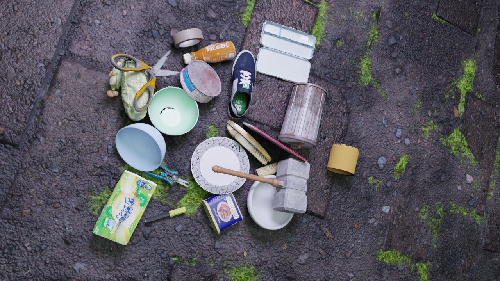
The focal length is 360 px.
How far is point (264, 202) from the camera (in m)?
1.153
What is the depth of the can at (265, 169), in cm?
121.2
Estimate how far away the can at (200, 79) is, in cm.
111.6
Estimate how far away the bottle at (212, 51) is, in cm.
115.7
